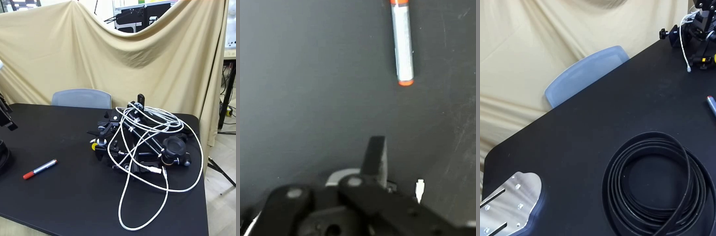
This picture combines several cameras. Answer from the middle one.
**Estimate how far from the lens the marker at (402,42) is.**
Roughly 35.8 centimetres

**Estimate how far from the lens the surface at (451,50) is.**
Roughly 38.3 centimetres

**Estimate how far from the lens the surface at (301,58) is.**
Roughly 37.9 centimetres

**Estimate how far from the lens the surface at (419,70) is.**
Roughly 39.4 centimetres

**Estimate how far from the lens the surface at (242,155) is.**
Roughly 44.2 centimetres

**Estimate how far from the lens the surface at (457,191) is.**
Roughly 50.7 centimetres

